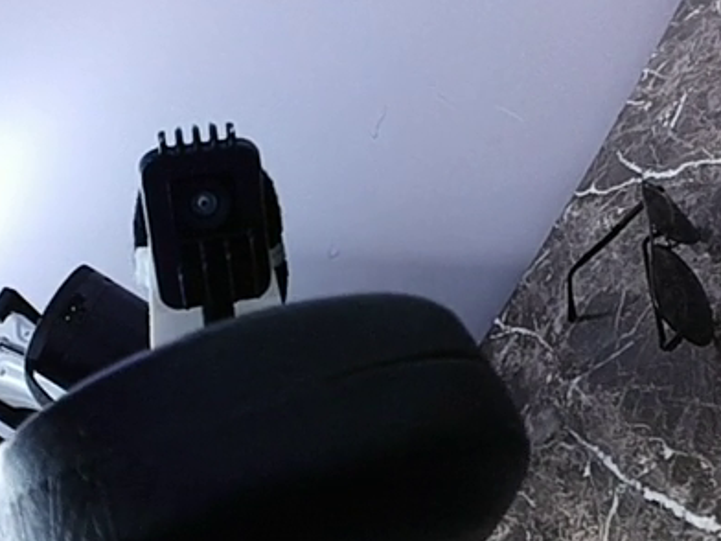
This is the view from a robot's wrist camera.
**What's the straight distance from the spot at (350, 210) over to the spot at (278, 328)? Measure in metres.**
~0.645m

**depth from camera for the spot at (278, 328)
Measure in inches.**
Estimated at 2.1in.

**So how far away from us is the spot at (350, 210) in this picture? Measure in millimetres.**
The spot at (350, 210) sits about 695mm away.

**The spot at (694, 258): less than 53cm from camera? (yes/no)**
yes

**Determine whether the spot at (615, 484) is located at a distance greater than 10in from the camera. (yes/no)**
yes

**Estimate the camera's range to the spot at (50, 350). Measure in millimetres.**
Its depth is about 251mm.

